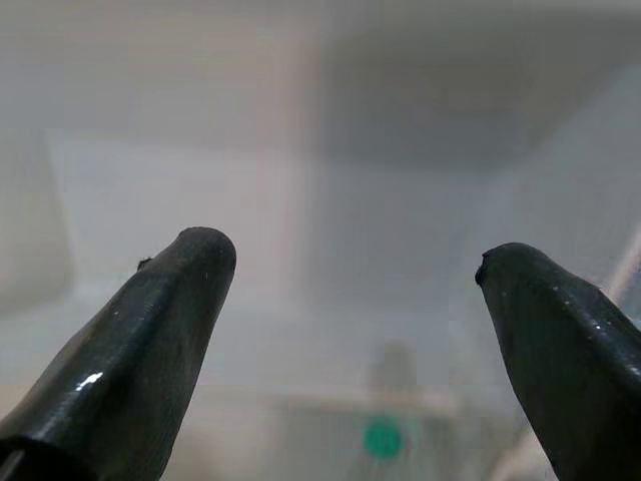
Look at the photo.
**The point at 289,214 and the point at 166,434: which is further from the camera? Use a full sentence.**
Out of the point at 289,214 and the point at 166,434, the one further from the camera is the point at 289,214.

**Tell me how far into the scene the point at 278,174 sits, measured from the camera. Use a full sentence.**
The point at 278,174 appears at a camera distance of 8.8 inches.

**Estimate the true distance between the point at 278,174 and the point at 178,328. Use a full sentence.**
The distance from the point at 278,174 to the point at 178,328 is 6.4 inches.

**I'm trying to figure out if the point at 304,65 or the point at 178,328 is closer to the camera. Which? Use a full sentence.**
The point at 304,65 and the point at 178,328 differ in depth, and the closer of them is the point at 178,328.

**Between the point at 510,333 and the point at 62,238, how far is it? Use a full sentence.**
distance from the point at 62,238 to the point at 510,333 is roughly 10.5 inches

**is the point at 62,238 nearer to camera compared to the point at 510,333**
no

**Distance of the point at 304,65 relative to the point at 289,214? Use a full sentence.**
From the point at 289,214 to the point at 304,65 it is 3.2 inches.

